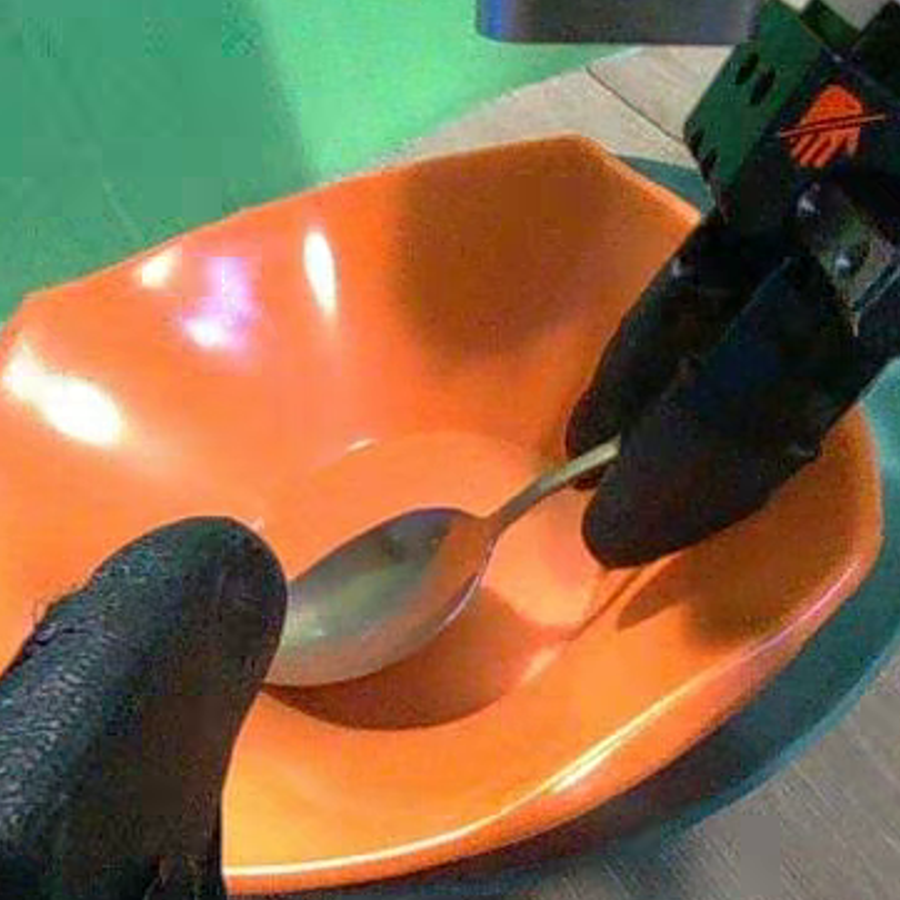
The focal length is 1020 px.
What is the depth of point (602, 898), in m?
0.200
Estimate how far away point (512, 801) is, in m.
0.150
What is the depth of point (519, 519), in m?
0.241
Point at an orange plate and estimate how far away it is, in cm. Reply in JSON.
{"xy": [355, 352], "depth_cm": 27.3}
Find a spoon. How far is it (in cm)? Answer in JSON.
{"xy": [387, 589], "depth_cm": 22.3}
